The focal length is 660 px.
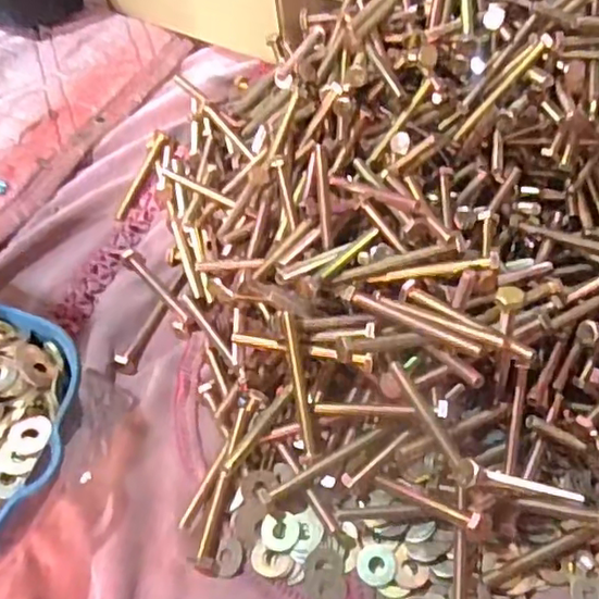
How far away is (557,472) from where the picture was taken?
1.452ft

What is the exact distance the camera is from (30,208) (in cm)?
64.3

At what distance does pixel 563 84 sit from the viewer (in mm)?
547

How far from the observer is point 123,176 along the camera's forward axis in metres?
0.65

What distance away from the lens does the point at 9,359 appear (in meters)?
0.46

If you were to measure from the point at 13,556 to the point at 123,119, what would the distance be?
45.6 centimetres

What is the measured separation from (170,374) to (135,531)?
12.2 centimetres

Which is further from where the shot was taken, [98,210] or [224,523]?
[98,210]

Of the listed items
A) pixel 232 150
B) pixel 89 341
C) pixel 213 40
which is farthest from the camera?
pixel 213 40

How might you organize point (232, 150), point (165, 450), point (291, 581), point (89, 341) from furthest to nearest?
point (232, 150) → point (89, 341) → point (165, 450) → point (291, 581)

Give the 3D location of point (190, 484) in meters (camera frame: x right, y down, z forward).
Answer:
(-0.075, 0.128, 0.461)

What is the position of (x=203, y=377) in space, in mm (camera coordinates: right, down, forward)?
(-73, 60, 514)

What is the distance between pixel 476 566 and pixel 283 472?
0.14 metres

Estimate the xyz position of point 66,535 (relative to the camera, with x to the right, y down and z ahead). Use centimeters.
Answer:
(-15.5, 15.8, 44.9)

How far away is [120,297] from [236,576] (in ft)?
0.84

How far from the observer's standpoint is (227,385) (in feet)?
1.63

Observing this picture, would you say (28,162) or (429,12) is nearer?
(429,12)

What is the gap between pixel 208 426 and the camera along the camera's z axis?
490 millimetres

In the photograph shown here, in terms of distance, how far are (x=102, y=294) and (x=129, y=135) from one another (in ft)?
0.66

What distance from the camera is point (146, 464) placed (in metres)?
0.46

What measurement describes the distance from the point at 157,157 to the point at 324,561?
1.373ft

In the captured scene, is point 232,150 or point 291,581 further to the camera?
point 232,150

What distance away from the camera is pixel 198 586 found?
0.42 metres
